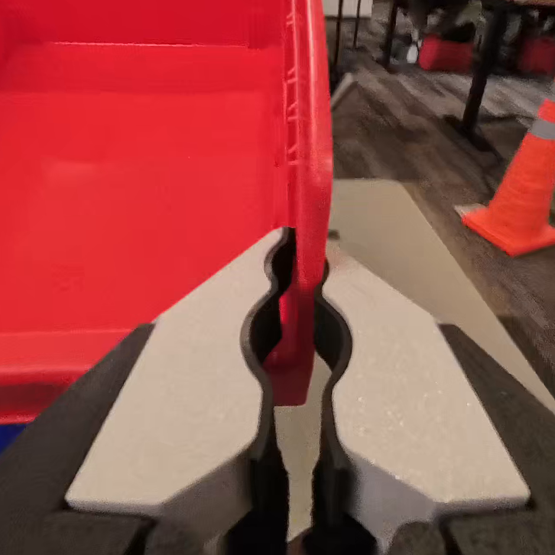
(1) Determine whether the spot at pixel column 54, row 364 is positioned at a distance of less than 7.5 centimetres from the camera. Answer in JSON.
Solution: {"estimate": false}
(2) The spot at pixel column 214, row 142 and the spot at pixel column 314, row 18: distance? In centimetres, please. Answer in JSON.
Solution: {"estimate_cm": 13.3}
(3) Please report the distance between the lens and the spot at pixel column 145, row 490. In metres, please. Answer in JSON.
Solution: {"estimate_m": 0.066}
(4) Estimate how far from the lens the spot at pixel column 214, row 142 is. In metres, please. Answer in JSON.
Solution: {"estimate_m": 0.270}
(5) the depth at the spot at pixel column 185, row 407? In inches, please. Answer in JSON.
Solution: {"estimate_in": 3.1}
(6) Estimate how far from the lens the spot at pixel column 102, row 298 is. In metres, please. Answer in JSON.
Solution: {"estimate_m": 0.208}
